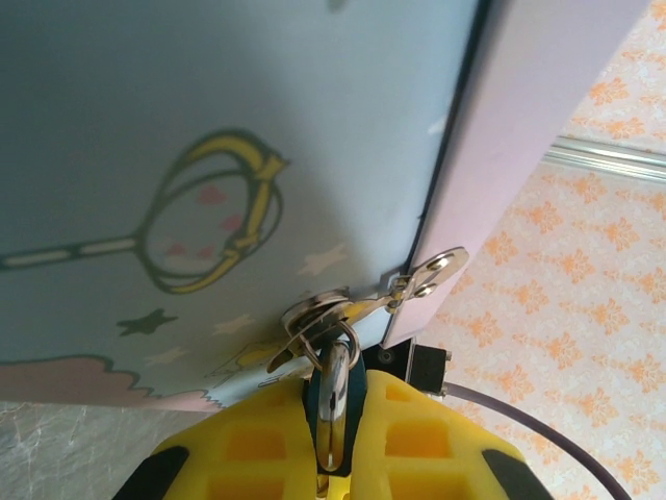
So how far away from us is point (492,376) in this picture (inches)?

About 25.6 in.

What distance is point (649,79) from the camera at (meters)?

About 0.547 m.

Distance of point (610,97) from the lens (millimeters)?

About 594 mm.

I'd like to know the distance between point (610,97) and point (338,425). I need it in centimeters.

About 71.2 cm.

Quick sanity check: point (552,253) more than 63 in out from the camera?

No.

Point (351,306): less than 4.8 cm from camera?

No.

